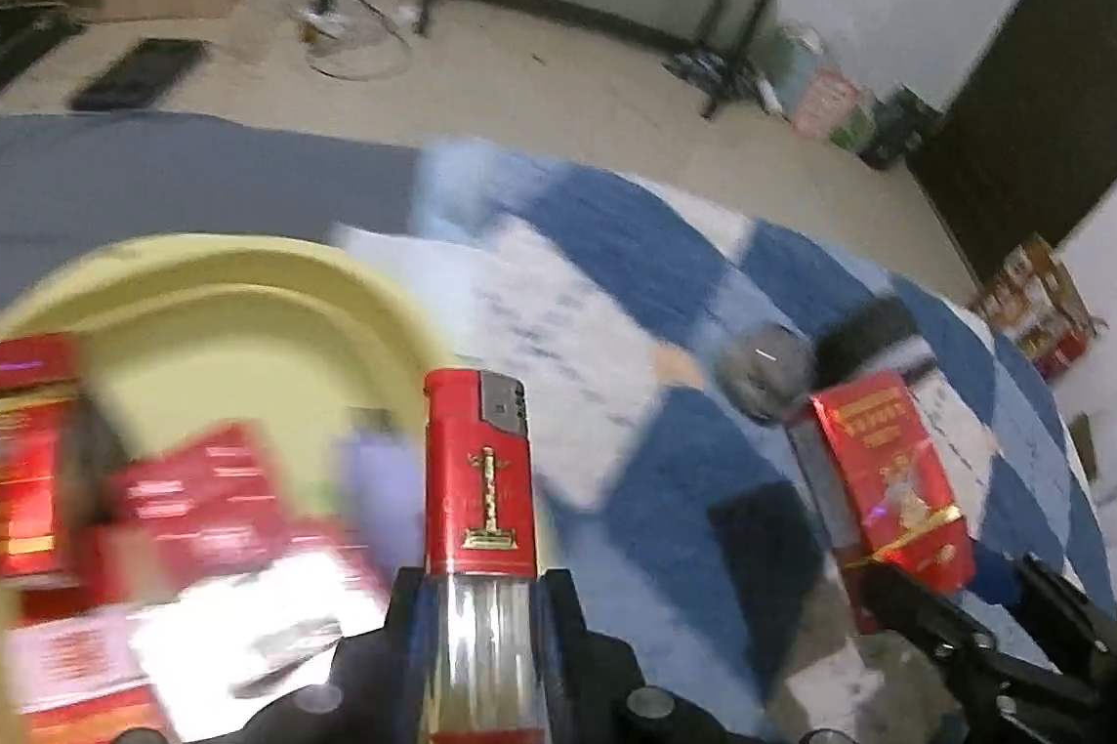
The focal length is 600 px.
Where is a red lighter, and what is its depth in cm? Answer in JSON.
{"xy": [482, 707], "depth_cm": 11.1}
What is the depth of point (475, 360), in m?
0.288
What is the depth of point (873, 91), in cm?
156.5
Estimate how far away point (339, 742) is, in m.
0.073
